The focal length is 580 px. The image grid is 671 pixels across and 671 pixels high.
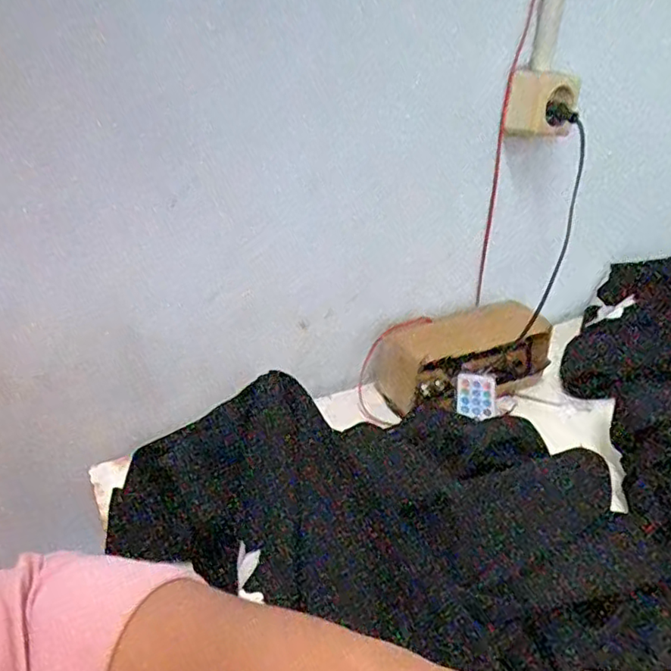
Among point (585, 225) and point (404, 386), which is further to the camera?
point (585, 225)

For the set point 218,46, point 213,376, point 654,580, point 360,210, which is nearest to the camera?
point 218,46

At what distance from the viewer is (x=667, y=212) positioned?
2.638 ft

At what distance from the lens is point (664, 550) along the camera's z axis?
0.429 m

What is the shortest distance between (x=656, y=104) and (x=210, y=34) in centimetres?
71.1

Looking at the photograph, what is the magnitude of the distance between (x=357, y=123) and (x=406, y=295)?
242 mm

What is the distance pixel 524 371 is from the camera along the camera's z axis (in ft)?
2.075

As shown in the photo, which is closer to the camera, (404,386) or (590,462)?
(590,462)

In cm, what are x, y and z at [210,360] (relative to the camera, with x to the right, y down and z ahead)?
(-12.1, 2.5, 56.0)

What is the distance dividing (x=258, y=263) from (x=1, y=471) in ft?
0.986

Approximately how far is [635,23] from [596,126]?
114 millimetres

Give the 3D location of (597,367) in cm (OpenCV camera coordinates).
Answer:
(30.0, 3.7, 66.2)

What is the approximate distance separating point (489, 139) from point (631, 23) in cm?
24.4

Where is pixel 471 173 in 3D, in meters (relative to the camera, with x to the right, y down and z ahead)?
(0.141, -0.167, 0.600)

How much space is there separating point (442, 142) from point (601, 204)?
311mm

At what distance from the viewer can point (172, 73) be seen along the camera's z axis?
0.201 m

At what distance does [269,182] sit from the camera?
0.400m

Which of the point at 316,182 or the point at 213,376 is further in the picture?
the point at 213,376

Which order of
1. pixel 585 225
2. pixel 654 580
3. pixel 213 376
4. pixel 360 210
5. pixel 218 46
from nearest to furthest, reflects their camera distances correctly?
1. pixel 218 46
2. pixel 654 580
3. pixel 360 210
4. pixel 213 376
5. pixel 585 225

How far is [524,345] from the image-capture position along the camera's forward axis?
0.625 m

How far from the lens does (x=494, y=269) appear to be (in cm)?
68.3

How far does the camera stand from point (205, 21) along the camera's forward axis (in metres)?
0.200

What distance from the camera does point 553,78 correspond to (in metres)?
0.561
